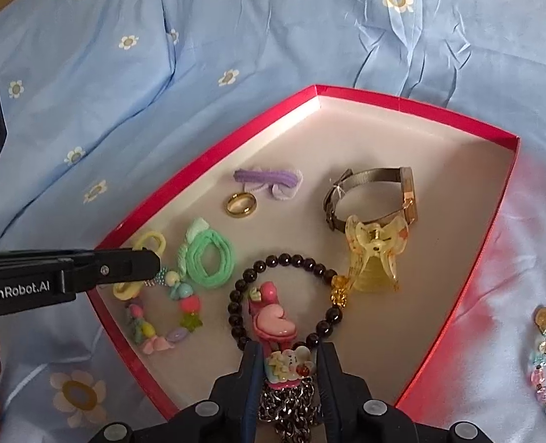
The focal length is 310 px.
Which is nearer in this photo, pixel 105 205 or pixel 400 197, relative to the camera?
pixel 400 197

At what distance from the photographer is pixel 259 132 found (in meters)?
0.275

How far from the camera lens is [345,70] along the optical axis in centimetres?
39.4

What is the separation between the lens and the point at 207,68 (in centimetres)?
58.5

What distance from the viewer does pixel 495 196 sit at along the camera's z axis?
168 millimetres

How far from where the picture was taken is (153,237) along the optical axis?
21.2cm

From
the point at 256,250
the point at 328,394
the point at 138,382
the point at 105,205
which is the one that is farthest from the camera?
the point at 105,205

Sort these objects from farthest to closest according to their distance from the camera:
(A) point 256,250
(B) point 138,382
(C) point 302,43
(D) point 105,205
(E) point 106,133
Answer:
(E) point 106,133, (C) point 302,43, (D) point 105,205, (A) point 256,250, (B) point 138,382

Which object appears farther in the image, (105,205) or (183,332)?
(105,205)

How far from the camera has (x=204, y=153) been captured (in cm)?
24.4

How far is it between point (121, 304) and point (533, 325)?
0.811 ft

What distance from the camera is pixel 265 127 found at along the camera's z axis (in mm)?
278

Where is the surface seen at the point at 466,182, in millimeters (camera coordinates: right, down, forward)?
(137, -33, 187)

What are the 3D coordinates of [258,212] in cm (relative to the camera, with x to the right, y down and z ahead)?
(-1.0, -0.7, 21.7)

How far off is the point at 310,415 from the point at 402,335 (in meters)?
0.056

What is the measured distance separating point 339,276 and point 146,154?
353 millimetres

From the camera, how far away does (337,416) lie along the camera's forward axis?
71 mm

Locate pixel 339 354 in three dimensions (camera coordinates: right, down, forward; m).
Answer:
(0.031, 0.061, 0.128)

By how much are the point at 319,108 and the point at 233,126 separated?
11.7 cm

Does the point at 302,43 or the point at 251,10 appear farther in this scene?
the point at 251,10

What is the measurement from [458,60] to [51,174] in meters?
0.722

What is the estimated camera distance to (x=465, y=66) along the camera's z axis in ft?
1.007

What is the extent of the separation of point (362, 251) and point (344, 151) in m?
0.128
